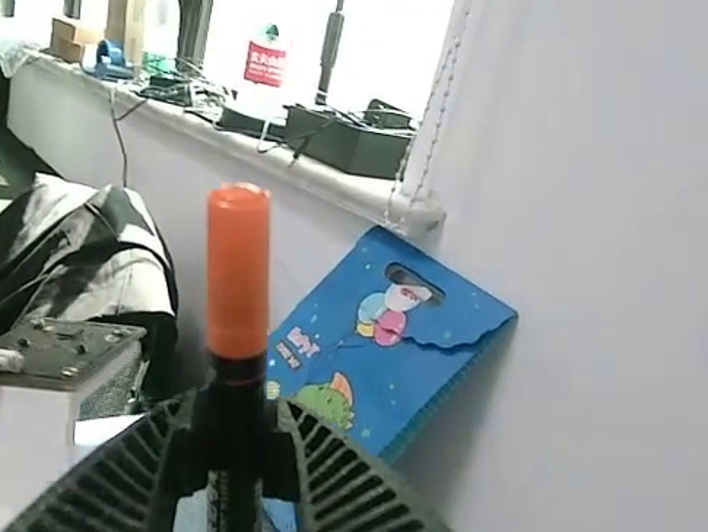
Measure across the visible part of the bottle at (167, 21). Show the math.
Actual size ≈ 6.3 cm
Edge pixels: (145, 20), (180, 22)
Apparent size = √((180 − 145)² + (22 − 20)²) = 35 px
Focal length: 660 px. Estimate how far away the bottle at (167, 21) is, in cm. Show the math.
Depth = focal length × actual size ÷ apparent size = 660 × 6.3 ÷ 35 = 118.8 cm
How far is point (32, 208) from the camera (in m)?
0.84
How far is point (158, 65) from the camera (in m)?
1.17
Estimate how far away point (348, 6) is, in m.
0.84
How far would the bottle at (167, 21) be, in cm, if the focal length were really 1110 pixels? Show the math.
Depth = focal length × actual size ÷ apparent size = 1110 × 6.3 ÷ 35 = 199.8 cm
